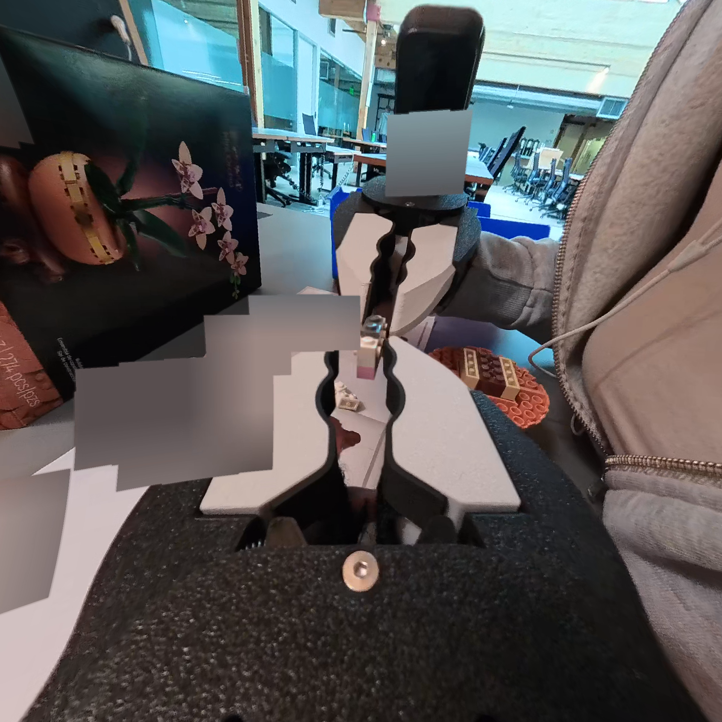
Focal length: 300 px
(1) What depth would a depth sensor at the camera report for pixel (161, 47), in centimeters?
Solution: 360.8 centimetres
(2) hey which is further back, pixel (574, 59) or pixel (154, 273)
Solution: pixel (574, 59)
(3) If you measured from the camera, would pixel (561, 317) or pixel (450, 597) be closer?
Solution: pixel (450, 597)
(4) How far is pixel (577, 386) from me, looking through this camera, in centimeters?
Solution: 24.0 centimetres
